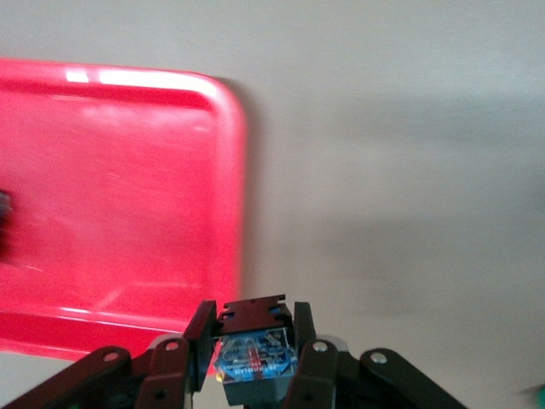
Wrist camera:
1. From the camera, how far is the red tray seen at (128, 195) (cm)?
28.4cm
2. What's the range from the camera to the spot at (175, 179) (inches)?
10.9in
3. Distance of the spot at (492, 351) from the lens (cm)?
30.5cm
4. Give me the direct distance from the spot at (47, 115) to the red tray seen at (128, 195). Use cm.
9.0cm
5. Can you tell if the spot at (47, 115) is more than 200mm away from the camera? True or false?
true
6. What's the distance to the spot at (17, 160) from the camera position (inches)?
11.1in
